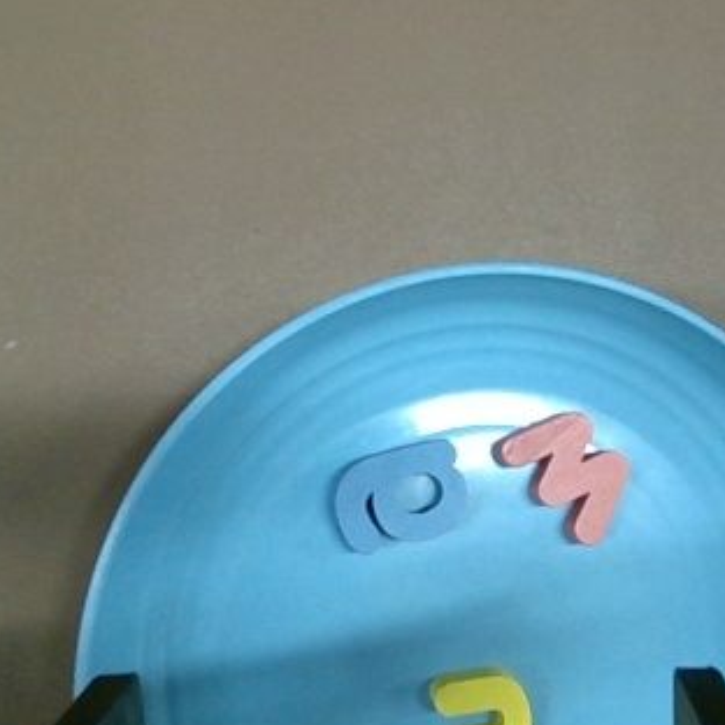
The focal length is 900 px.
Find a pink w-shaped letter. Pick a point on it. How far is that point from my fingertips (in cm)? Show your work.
Where the fingertips would meet: at (410, 681), depth ≈ 16.4 cm
Pink w-shaped letter: at (570, 477), depth ≈ 23.3 cm
Ahead = object depth − fingertip depth = 23.3 − 16.4 = 6.9 cm
Right of the fingertips ≈ 3.7 cm
Down from the fingertips ≈ -2.8 cm
Total distance = √(ahead² + right² + down²) = √(6.9² + 3.7² + (-2.8)²) = 8.3 cm
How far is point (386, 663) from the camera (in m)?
0.23
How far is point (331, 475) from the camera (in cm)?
22.6
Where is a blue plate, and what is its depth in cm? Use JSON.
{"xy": [286, 651], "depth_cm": 22.2}
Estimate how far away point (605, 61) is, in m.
0.25
